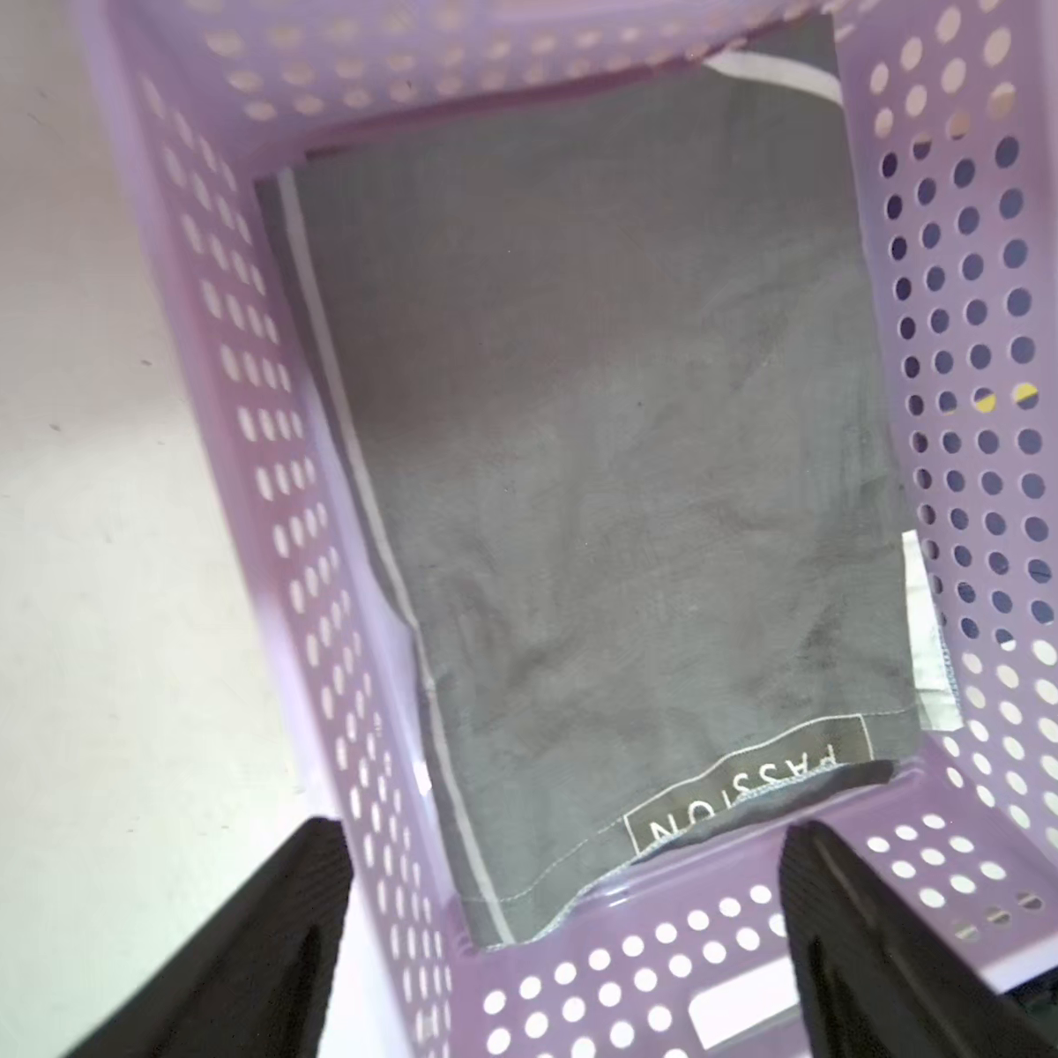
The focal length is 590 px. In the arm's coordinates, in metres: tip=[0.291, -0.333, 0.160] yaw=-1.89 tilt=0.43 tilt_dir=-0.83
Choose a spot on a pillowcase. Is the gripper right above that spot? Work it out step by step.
Pillowcase: at (610, 460)
Where the gripper would land: (487, 641)
Error right in the picture ≈ 0.044 m
Error up in the picture ≈ 0.060 m
Picture right, in the arm's axes = (cos(yaw), sin(yaw)) = (cos(-1.89), sin(-1.89)) = (-0.314, -0.949)
Picture up, in the arm's axes = (-sin(yaw), cos(yaw)) = (0.949, -0.314)
Move = error right × picture right + error up × picture up = 0.044 × (-0.314, -0.949) + 0.060 × (0.949, -0.314) = (0.043, -0.061) m
New position = tip + move = (0.291, -0.333) + (0.043, -0.061) = (0.334, -0.394) m
Length of the move = √(0.043² + (-0.061)²) = 0.075 m
Lined up (within 0.02 m)? 0.075 ≥ 0.02, so no
